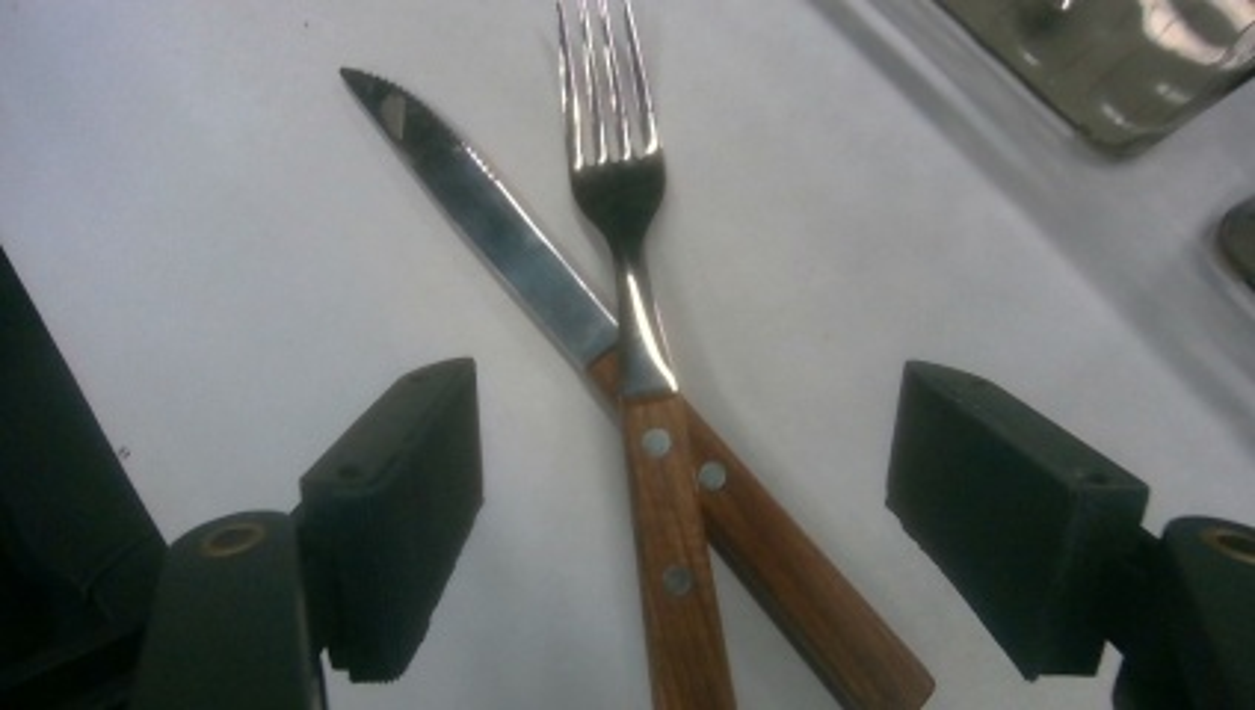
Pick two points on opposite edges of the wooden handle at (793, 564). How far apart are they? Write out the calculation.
Physical span: about 1.7 cm
Edge pixels: (756, 597), (816, 545)
Apparent span = sqrt((816 - 756)^2 + (597 - 545)^2) = 79 px
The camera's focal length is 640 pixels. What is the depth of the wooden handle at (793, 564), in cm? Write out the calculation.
Depth = focal length * physical span / apparent span = 640 * 1.7 / 79 = 13.8 cm
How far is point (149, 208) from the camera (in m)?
0.171
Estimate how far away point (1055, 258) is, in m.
0.155
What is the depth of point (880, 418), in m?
0.150
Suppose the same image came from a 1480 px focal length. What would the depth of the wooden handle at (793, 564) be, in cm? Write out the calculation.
Depth = focal length * physical span / apparent span = 1480 * 1.7 / 79 = 31.8 cm
